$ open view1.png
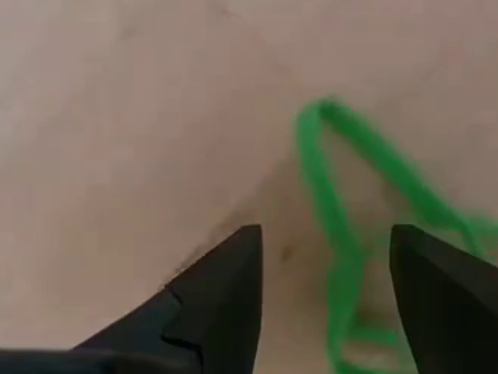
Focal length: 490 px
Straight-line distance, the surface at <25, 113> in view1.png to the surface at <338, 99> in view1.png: 7.3 centimetres.
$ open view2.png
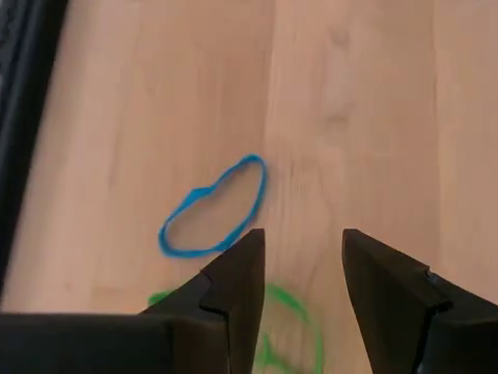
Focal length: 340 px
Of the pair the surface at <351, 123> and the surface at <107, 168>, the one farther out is the surface at <107, 168>.
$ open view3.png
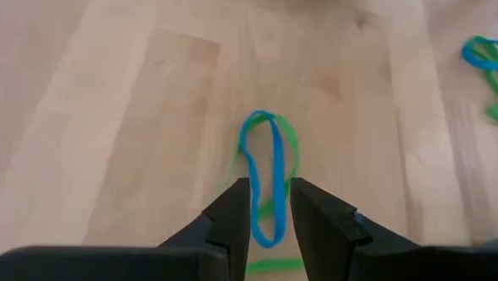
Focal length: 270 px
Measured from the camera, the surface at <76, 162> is 14.5 centimetres away.
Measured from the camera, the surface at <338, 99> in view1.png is 11.5 centimetres away.
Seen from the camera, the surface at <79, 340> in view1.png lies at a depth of 11.9 centimetres.
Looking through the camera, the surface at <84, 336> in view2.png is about 3.7 centimetres away.
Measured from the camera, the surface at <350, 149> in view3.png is 18.7 centimetres away.
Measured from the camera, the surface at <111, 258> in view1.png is 11.8 centimetres away.
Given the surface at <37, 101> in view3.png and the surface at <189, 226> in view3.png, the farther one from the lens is the surface at <37, 101> in view3.png.
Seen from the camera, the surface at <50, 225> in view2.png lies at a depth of 21.9 centimetres.
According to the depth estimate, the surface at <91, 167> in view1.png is 11.7 centimetres from the camera.
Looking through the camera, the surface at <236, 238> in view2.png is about 18.3 centimetres away.
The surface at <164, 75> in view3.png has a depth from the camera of 17.8 centimetres.
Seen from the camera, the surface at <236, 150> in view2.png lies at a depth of 19.5 centimetres.
